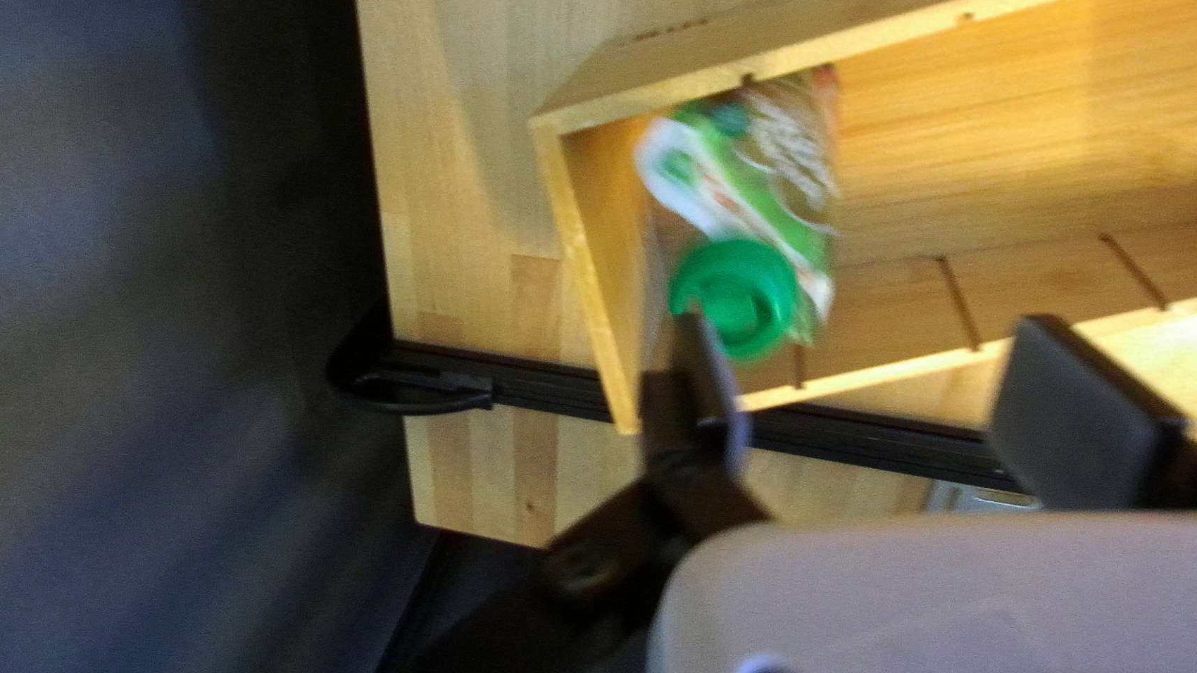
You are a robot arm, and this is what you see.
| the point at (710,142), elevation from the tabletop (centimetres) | 12.1 |
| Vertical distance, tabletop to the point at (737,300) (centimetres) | 16.5 |
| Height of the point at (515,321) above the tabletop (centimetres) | 0.0 |
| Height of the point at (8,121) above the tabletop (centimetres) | 6.0 |
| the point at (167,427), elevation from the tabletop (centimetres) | 4.2 |
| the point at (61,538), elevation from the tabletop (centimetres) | 12.4 |
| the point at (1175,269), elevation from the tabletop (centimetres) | 4.4 |
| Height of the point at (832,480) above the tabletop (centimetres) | 0.0 |
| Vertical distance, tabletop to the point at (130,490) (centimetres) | 8.1 |
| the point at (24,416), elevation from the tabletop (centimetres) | 11.4 |
